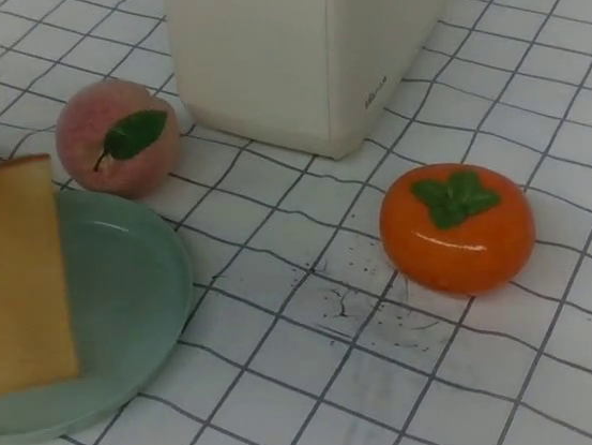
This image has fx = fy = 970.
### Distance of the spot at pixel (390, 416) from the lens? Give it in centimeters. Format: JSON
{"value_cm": 51.2}

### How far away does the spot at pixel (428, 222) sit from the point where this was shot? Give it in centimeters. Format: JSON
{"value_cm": 53.2}

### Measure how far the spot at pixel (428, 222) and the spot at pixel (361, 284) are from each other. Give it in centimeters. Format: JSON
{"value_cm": 6.9}

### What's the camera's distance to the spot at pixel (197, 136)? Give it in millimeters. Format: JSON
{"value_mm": 694}

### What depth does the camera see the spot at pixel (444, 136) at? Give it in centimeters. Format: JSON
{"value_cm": 67.0}

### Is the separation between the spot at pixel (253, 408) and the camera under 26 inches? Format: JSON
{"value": true}

